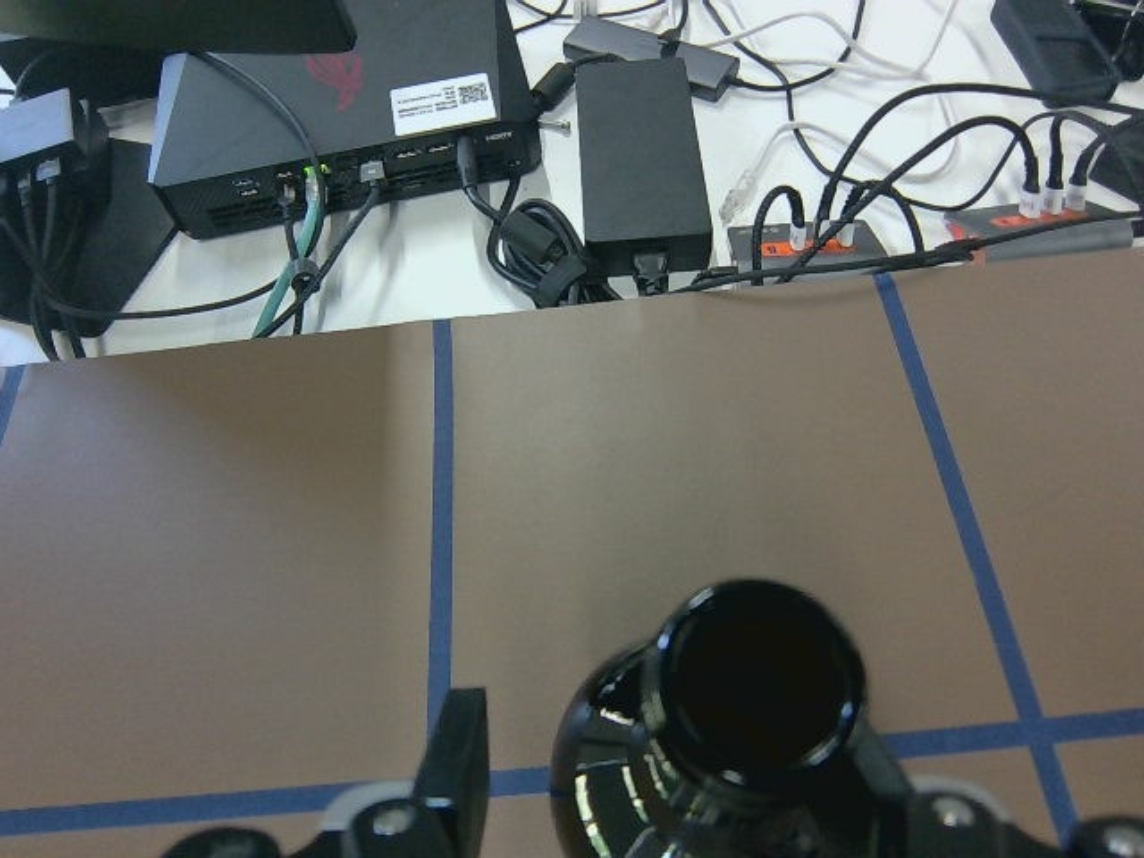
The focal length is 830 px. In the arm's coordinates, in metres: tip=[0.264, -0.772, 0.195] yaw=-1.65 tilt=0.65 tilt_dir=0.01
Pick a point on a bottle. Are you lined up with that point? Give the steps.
Bottle: pixel (712, 742)
Spot straight below the gripper: (640, 728)
Error right in the image ≈ 0.010 m
Error up in the image ≈ -0.012 m
Image right, in the arm's axes = (cos(yaw), sin(yaw)) = (cos(-1.65), sin(-1.65)) = (-0.079, -0.997)
Image up, in the arm's axes = (-sin(yaw), cos(yaw)) = (0.997, -0.079)
Move = error right × image right + error up × image up = 0.010 × (-0.079, -0.997) + (-0.012) × (0.997, -0.079) = (-0.013, -0.009) m
Goal = tip + move = (0.264, -0.772) + (-0.013, -0.009) = (0.251, -0.781) m
Length of the move = √((-0.013)² + (-0.009)²) = 0.016 m
Lined up (within 0.02 m)? 0.016 < 0.02, so yes
